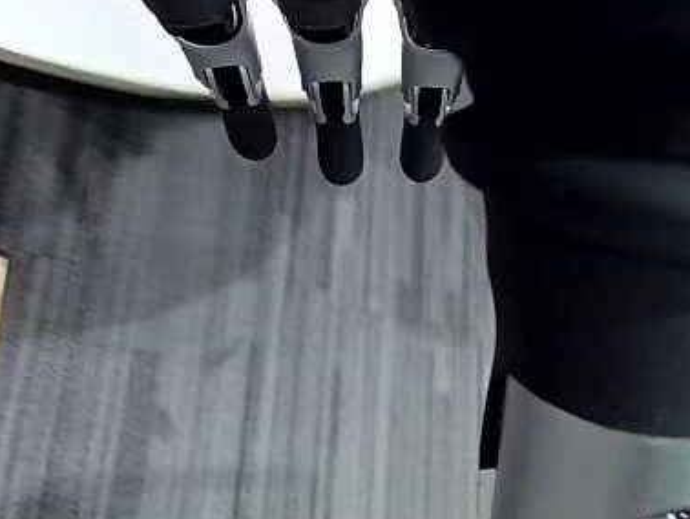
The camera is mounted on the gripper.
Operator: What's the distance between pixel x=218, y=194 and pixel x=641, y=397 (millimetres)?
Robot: 712 mm
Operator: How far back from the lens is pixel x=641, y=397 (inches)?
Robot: 2.3 in
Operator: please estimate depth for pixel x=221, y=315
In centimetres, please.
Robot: 71.6 cm
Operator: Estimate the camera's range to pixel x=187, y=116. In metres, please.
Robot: 0.734 m
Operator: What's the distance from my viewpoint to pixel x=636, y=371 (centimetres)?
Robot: 5.6 cm
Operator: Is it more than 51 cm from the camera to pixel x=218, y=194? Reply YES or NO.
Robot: YES
